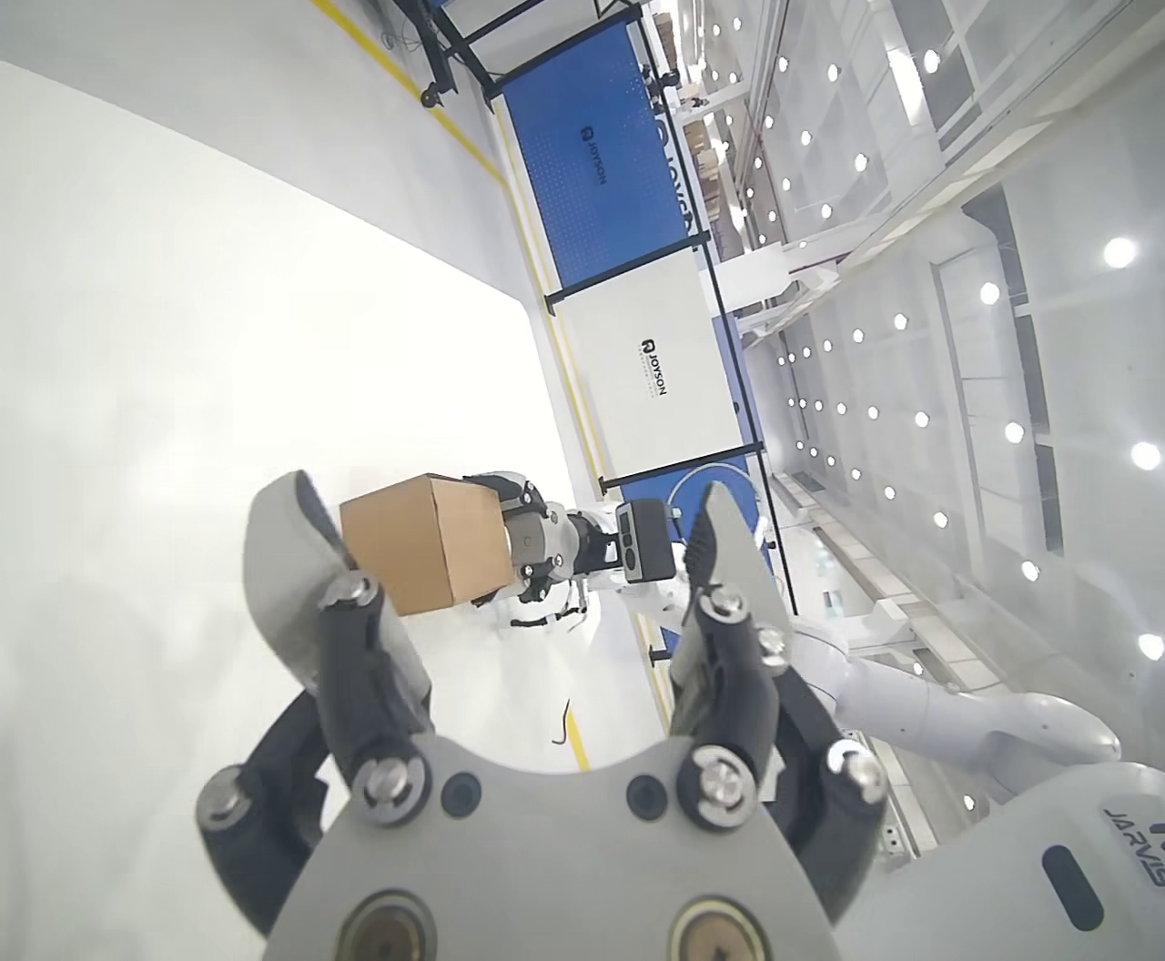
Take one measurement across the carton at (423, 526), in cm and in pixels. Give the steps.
Real span ≈ 8.4 cm
Edge pixels: (407, 479), (450, 607)
Apparent span = sqrt((450 - 407)^2 + (607 - 479)^2) = 135 px
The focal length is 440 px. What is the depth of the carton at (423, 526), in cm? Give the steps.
Depth = focal length * real span / apparent span = 440 * 8.4 / 135 = 27.4 cm
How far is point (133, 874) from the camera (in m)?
0.15
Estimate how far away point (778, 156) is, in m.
5.39
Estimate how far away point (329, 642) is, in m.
0.07
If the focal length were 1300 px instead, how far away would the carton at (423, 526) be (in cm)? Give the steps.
Depth = focal length * real span / apparent span = 1300 * 8.4 / 135 = 80.9 cm
